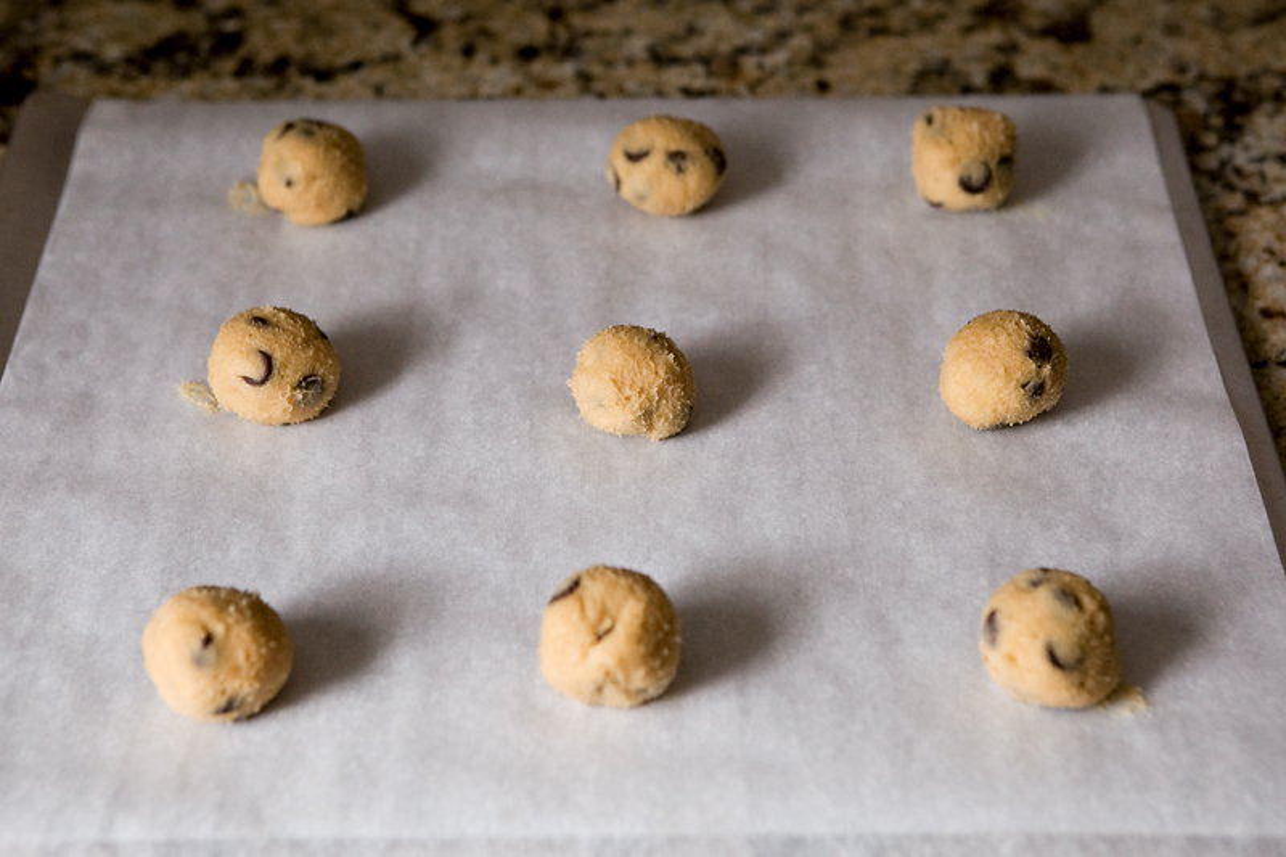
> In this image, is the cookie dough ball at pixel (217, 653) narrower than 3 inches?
Yes.
